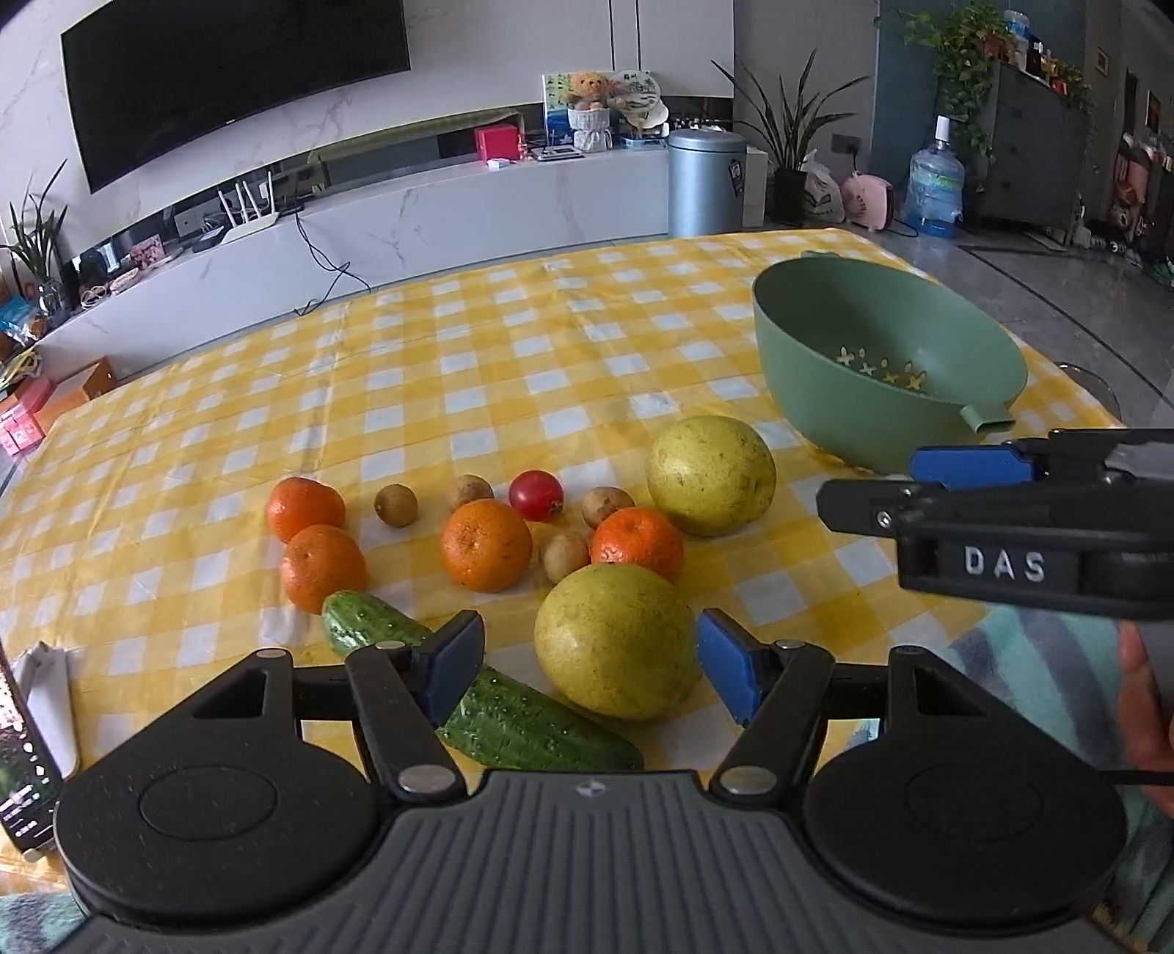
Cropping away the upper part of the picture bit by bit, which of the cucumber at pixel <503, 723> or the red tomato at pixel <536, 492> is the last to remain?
the cucumber
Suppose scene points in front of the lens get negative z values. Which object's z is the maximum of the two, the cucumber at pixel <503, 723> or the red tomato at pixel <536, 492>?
the cucumber
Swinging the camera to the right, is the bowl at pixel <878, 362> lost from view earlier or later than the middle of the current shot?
later
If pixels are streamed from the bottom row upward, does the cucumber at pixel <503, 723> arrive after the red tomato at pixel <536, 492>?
no
